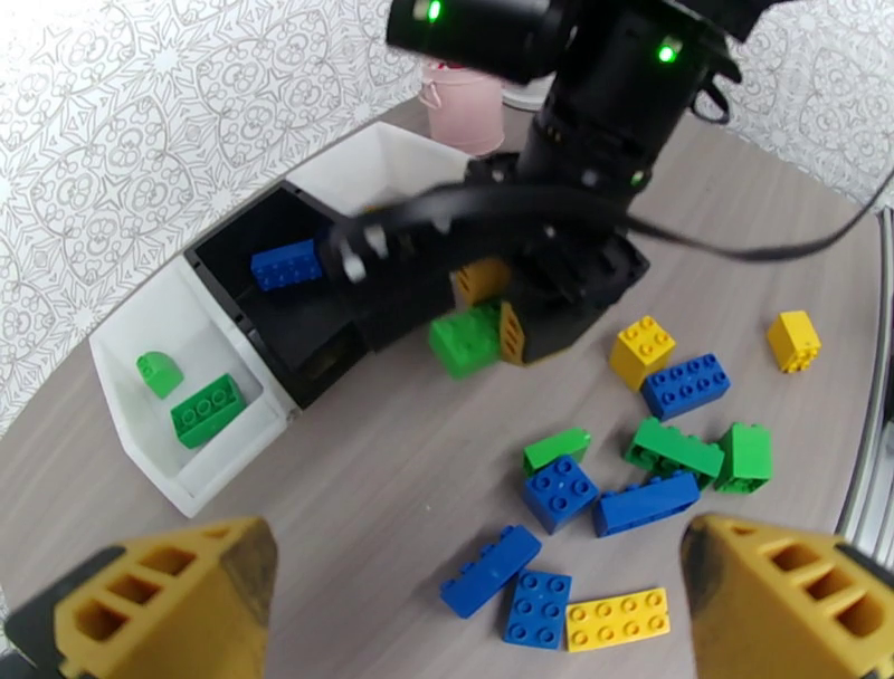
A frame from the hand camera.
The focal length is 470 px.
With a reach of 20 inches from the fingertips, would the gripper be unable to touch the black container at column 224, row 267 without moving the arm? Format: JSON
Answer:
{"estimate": false}
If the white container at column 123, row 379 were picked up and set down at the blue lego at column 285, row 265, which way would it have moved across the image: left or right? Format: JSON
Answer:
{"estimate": "right"}
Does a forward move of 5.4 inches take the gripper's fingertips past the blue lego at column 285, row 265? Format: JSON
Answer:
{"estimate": false}
